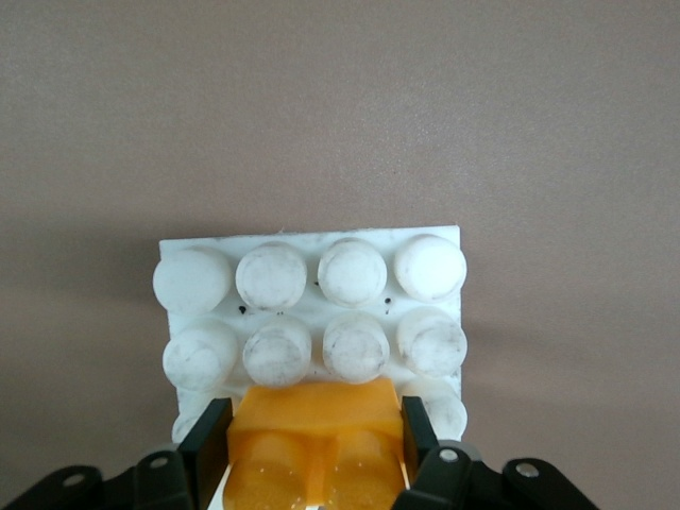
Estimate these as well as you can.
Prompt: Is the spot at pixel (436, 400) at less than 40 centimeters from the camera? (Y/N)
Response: Y

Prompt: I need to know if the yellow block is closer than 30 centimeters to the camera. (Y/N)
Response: Y

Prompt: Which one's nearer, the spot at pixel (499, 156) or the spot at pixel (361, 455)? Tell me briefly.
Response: Going with the spot at pixel (361, 455).

